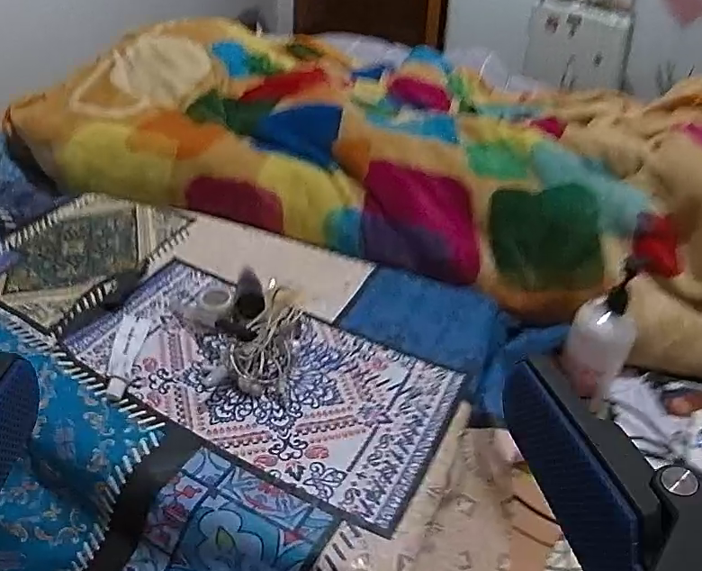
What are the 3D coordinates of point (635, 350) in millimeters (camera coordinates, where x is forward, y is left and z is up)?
(606, -344, -87)

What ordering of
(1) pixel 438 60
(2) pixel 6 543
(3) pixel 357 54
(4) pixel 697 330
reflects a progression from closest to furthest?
(2) pixel 6 543 → (4) pixel 697 330 → (1) pixel 438 60 → (3) pixel 357 54

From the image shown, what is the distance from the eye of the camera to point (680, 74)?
1879 millimetres

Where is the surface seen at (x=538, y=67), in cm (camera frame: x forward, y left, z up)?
(174.8, -67.4, 72.5)

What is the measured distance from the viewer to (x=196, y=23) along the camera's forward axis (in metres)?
0.97

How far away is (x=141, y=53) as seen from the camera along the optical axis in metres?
0.87

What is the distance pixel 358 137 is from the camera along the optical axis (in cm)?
70.5

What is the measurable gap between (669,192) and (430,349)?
0.42 m

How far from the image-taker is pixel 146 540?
36.0cm

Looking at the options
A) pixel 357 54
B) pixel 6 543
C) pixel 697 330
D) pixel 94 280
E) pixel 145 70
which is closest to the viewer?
pixel 6 543

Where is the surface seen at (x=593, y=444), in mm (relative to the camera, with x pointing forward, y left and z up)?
(97, -47, -31)

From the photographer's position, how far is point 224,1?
2.35 metres

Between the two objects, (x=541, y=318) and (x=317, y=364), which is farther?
(x=541, y=318)

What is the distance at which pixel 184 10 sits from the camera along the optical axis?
207.0 cm

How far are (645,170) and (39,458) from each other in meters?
0.78

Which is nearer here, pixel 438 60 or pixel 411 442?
pixel 411 442

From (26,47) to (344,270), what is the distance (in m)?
1.42

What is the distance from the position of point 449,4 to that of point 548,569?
84.15 inches

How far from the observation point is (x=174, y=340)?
1.584ft

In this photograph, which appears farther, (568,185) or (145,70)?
(145,70)

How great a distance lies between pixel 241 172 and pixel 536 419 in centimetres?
62.0

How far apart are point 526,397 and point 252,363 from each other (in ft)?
1.17

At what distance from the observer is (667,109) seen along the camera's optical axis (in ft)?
2.66
